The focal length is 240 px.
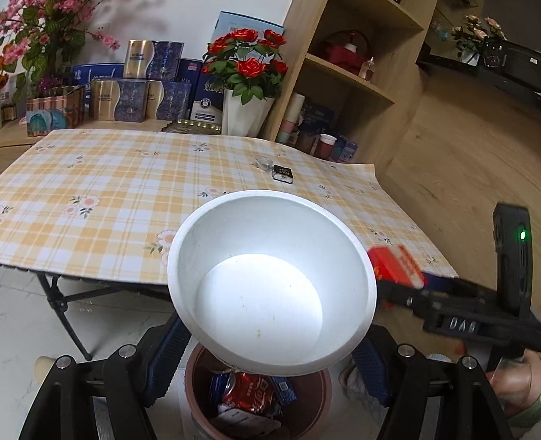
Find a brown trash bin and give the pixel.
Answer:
[198, 406]

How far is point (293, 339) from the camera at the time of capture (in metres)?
0.098

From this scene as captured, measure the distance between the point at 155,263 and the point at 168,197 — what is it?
6.19 inches

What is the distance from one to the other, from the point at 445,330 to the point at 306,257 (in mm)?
113

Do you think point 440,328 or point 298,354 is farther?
point 440,328

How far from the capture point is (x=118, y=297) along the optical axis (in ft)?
2.256

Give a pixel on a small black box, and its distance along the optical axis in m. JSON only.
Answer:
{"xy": [283, 172], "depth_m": 0.617}

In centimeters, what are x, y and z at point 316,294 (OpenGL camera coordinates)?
(2.4, -3.8, -12.0)

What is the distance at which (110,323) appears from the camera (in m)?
0.602

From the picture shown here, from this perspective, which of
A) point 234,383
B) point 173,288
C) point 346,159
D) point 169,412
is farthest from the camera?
point 346,159

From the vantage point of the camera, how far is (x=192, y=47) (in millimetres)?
808

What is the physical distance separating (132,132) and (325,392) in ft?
2.657

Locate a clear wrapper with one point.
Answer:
[264, 162]

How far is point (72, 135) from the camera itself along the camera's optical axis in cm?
50.0

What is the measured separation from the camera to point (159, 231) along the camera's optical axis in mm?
333

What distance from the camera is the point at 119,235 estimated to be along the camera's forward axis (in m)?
0.298

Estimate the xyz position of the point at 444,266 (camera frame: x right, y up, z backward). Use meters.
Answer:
(0.504, -0.124, -0.559)

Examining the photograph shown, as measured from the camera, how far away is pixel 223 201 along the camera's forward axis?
0.347ft

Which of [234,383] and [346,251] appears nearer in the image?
[346,251]

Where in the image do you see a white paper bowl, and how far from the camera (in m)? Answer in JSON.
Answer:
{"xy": [271, 288], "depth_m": 0.117}

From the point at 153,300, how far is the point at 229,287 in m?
0.772

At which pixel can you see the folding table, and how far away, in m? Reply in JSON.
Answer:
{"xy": [110, 197], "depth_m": 0.352}
